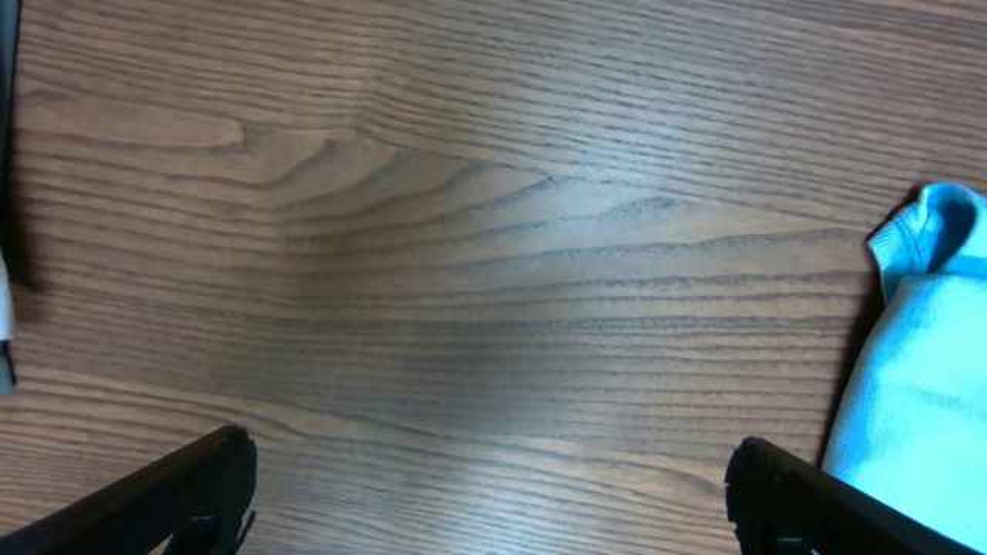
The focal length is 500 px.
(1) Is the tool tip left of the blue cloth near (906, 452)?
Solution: Yes
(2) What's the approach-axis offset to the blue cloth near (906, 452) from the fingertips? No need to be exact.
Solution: About 0.09 metres
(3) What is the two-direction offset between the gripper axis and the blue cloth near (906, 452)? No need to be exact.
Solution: 0.18 metres to the right; 0.09 metres down
